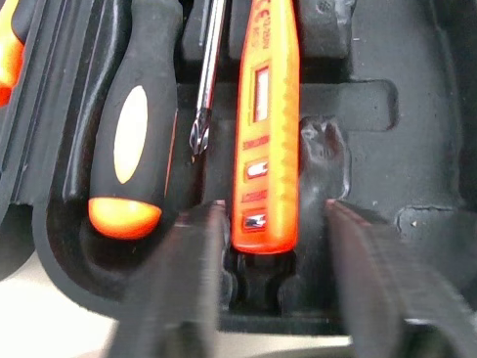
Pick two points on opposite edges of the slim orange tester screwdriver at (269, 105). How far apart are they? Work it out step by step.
Actual size: about 1.8 cm
Edge pixels: (239, 104), (298, 107)
Size in the image = sqrt((298 - 239)^2 + (107 - 104)^2) = 59 px
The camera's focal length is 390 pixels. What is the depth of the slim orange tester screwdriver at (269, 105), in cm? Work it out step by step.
Distance = focal length * actual size / size in the image = 390 * 1.8 / 59 = 11.9 cm
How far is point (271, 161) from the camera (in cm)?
10.3
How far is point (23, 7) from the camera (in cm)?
12.7
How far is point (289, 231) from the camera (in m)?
0.100
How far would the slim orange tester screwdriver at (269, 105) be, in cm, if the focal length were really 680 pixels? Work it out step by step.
Distance = focal length * actual size / size in the image = 680 * 1.8 / 59 = 20.7 cm
